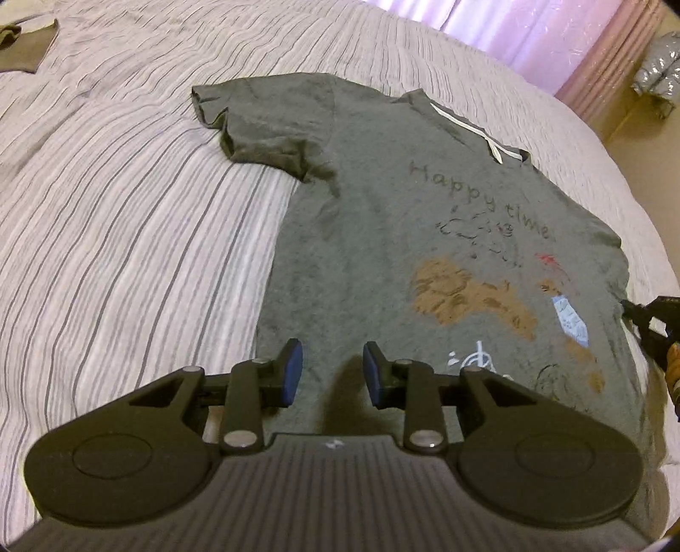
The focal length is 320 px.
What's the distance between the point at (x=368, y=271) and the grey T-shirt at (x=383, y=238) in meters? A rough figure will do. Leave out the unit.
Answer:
0.03
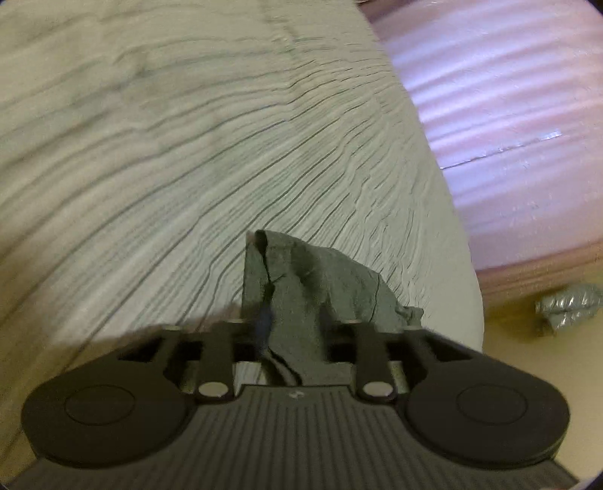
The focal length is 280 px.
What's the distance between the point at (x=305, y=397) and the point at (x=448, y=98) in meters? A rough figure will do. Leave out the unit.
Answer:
1.28
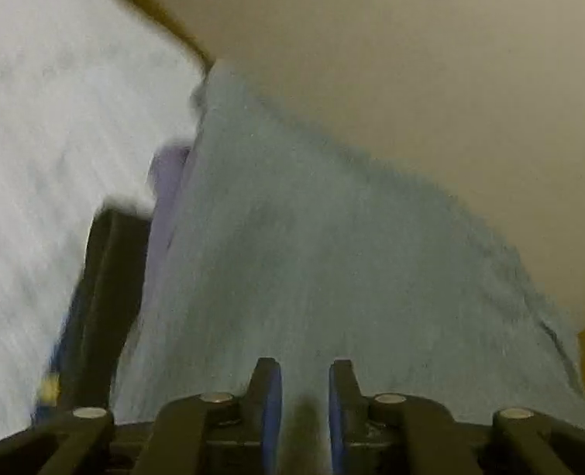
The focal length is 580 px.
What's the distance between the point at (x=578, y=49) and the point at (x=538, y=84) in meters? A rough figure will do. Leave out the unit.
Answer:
0.12
